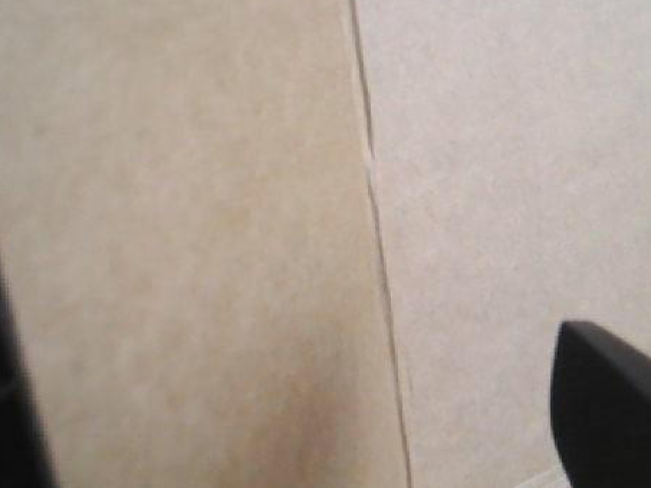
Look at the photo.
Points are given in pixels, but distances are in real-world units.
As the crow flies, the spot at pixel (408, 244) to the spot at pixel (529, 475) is 86 mm.
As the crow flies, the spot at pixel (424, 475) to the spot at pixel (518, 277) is 56 mm.
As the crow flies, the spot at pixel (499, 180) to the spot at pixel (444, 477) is 78 mm.
